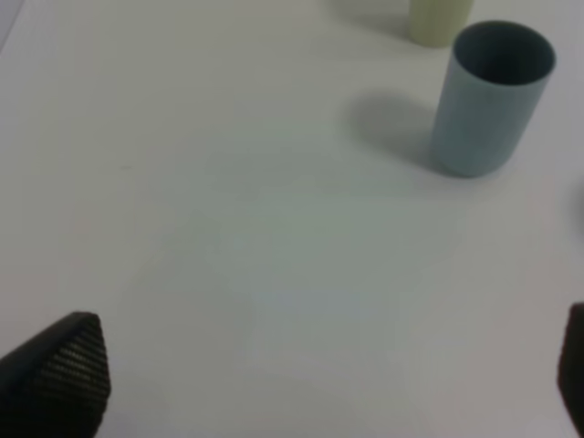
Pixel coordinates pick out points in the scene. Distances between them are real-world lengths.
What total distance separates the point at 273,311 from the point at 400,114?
8.76 inches

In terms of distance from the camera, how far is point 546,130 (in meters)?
0.48

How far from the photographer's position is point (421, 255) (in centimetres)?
40.5

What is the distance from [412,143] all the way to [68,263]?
29.0 centimetres

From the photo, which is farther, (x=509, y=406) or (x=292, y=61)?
(x=292, y=61)

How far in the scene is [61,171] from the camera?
0.46m

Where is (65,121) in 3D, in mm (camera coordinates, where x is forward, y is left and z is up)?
(498, 201, 84)

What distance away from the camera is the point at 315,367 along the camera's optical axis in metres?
0.35

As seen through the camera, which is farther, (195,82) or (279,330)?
(195,82)

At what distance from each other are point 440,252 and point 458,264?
0.60 inches

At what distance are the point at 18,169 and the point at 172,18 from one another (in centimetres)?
23.3

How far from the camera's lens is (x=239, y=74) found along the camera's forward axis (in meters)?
0.53

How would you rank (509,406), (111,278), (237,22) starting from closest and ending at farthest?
(509,406) < (111,278) < (237,22)

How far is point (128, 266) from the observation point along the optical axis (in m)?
0.41

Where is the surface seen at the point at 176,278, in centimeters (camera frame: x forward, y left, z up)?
(39.8, 8.2, -4.5)

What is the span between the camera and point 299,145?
0.47 metres

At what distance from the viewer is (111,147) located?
0.48 meters

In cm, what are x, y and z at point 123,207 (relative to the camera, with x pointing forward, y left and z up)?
(43.8, 13.2, 0.6)

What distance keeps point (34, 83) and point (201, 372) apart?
0.34 metres

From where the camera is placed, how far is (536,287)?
1.265 ft

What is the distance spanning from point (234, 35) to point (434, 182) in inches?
10.35

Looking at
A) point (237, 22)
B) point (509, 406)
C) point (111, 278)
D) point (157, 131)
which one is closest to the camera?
point (509, 406)

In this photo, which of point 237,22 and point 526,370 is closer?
point 526,370
